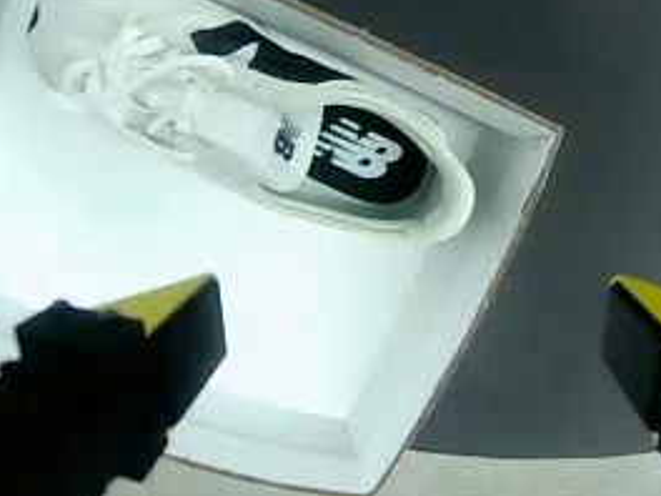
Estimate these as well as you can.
**How much distance separates the camera from pixel (146, 269) (centimeters)?**
38.1

**i need the depth for the box @ (51, 239)
Use centimeters.**
36.6

**How far away does pixel (56, 41) sit from the point where this was shot (centimeters)?**
26.6

**which one is more distant pixel (158, 214) or pixel (619, 216)**
pixel (619, 216)

**what depth is pixel (339, 382) at
Use centimeters.**
43.4

**So how far away from us is pixel (444, 73) in this picture (centimeters)?**
26.4

